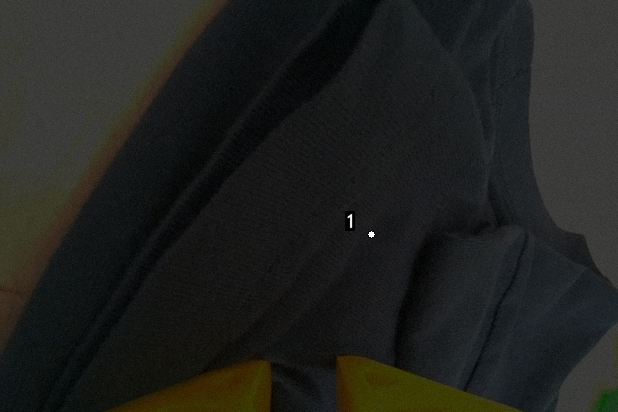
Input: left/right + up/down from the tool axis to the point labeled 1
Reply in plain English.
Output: It needs 0.6 inches right and 1.1 inches up.
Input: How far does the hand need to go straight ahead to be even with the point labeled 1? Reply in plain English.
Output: 0.5 inches along the approach axis.
